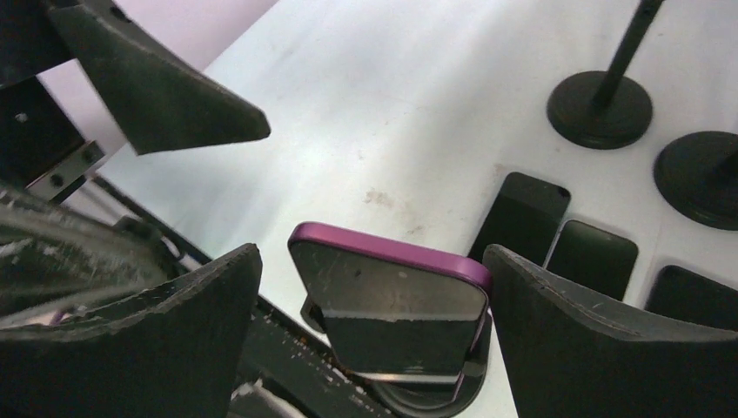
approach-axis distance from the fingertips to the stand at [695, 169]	19cm.
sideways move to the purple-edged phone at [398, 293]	Right 1cm.
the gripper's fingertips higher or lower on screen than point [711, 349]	Higher.
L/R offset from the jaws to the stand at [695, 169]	Right 33cm.
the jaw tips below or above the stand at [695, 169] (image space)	Below.
